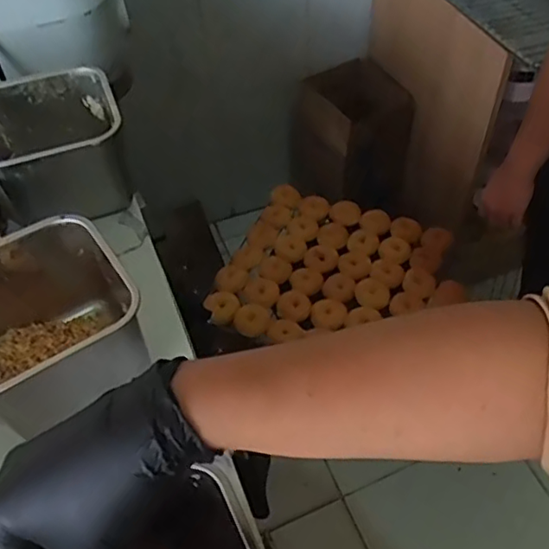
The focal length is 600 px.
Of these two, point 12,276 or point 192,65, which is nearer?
point 12,276

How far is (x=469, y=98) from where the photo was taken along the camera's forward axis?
4.212 ft

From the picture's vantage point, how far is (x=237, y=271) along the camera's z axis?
1.276m

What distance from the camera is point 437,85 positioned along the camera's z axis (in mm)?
1324

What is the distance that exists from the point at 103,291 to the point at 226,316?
2.074 feet

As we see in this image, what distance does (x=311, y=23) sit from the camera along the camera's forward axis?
141.1 cm

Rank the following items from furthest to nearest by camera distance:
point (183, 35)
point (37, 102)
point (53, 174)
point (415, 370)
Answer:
point (183, 35) > point (37, 102) > point (53, 174) > point (415, 370)

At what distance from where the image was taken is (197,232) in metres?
1.630

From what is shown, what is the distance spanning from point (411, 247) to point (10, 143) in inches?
34.66

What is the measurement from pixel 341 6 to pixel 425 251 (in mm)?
610

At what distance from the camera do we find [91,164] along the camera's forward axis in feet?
1.987

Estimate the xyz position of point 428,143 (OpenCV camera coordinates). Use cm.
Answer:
(38.4, -32.8, 145.2)

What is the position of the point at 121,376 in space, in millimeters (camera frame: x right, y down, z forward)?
(-131, 88, 527)

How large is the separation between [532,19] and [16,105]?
2.865 feet

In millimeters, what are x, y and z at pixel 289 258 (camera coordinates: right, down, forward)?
(34, -37, 1317)

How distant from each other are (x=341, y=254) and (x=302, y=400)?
1.053 meters

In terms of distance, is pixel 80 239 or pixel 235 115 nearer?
pixel 80 239

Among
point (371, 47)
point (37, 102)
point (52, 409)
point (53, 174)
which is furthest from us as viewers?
point (371, 47)

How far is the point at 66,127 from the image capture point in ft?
2.273

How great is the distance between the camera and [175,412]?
242 mm

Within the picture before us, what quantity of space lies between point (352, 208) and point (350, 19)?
1.500 feet

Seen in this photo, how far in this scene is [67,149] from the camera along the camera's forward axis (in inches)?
22.74

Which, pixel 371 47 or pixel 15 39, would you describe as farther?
pixel 371 47
